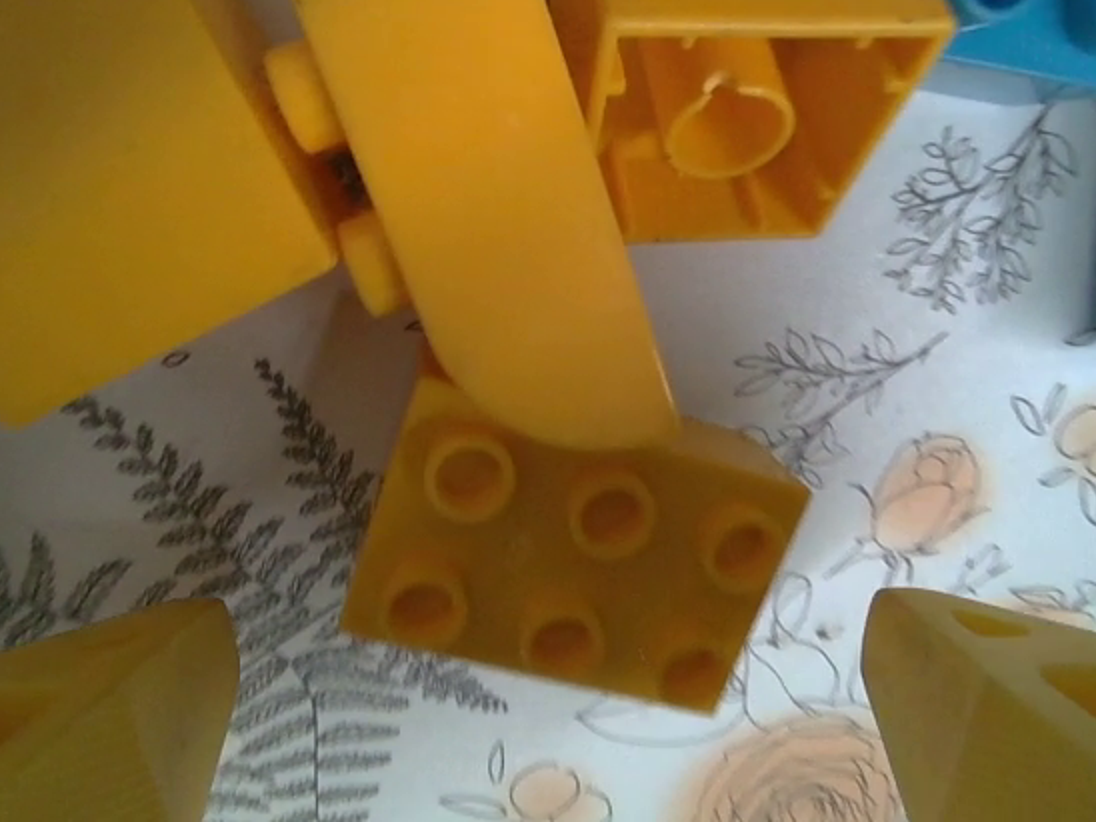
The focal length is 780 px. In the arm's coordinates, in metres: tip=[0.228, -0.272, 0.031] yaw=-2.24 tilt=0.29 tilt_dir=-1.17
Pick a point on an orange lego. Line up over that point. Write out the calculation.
Orange lego: pixel (579, 553)
Spot straight below the gripper: (549, 628)
Gap right in the picture: about 0.003 m
Gap up in the picture: about 0.012 m
Picture right, in the arm's axes = (cos(yaw), sin(yaw)) = (cos(-2.24), sin(-2.24)) = (-0.620, -0.784)
Picture up, in the arm's axes = (-sin(yaw), cos(yaw)) = (0.784, -0.620)
Move = gap right * picture right + gap up * picture up = 0.003 * (-0.620, -0.784) + 0.012 * (0.784, -0.620) = (0.008, -0.010) m
Target = tip + move = (0.228, -0.272) + (0.008, -0.010) = (0.236, -0.282) m
Distance to move = sqrt(0.008^2 + (-0.010)^2) = 0.013 m
Lined up before moving (within 0.02 m)? 0.013 < 0.02, so yes
